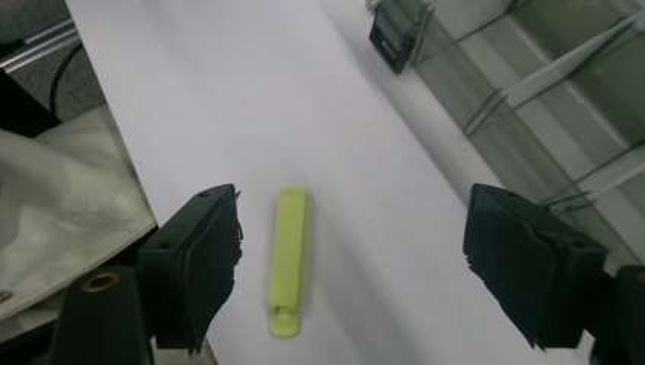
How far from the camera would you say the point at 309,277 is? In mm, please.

About 155 mm.

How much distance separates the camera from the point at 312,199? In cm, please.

The depth is 16.4 cm.

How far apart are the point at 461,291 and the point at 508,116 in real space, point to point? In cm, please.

roughly 7.9 cm

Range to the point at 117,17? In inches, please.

The camera is 7.9 in from the point at 117,17.

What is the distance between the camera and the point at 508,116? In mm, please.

126 mm.

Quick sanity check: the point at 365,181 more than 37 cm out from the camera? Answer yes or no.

no

